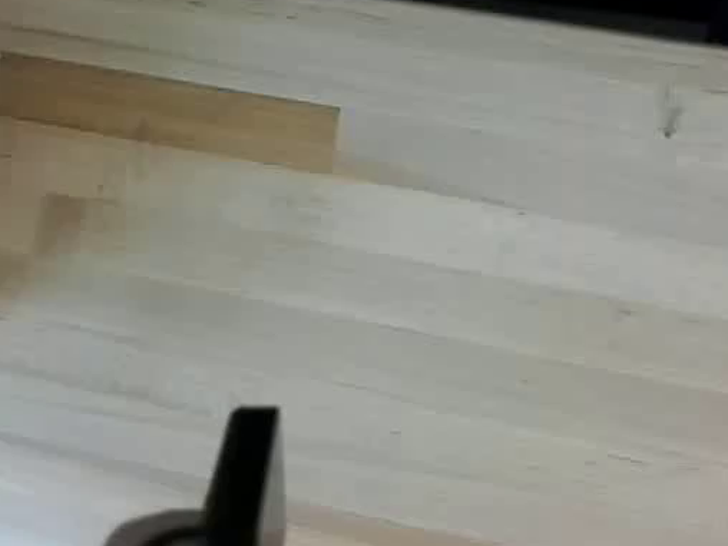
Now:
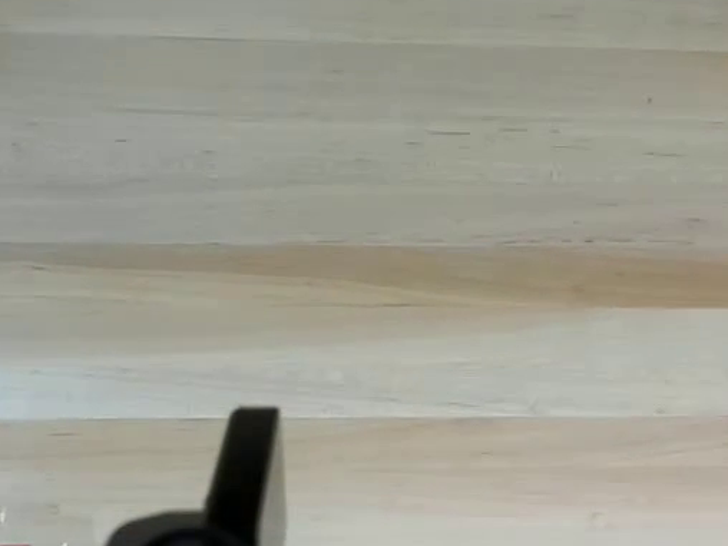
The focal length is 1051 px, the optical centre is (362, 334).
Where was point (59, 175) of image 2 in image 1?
hidden
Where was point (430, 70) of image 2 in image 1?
[617, 396]
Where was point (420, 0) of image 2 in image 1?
[617, 331]
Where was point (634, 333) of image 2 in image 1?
out of view
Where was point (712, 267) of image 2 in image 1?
out of view
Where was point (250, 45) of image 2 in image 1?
[452, 343]
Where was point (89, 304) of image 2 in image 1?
out of view
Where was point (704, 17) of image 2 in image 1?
out of view
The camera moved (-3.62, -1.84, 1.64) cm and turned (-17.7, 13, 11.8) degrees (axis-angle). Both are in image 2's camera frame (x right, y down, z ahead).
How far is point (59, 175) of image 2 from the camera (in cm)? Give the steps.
Same point in image 1: hidden, so can't triangulate
Depth ≈ 49.7 cm
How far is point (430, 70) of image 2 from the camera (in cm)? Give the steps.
Same point in image 1: (617, 396)
Lens distortion: small
Without the rotation = (617, 396) rotated by (17.7, -13, -11.8) degrees = (351, 40)
Parallax in x = 351 - 430 = -79 px
Pixels from centre = 351 - 362 = -11 px
Depth = (focal length × move right - pixels from centre × move ahead) / parallax = (1051 × (-3.62) - (-11) × 1.64) / (-79) = (-3804.62 - (-18.04)) / (-79) = -3786.58 / (-79) = 47.9 cm
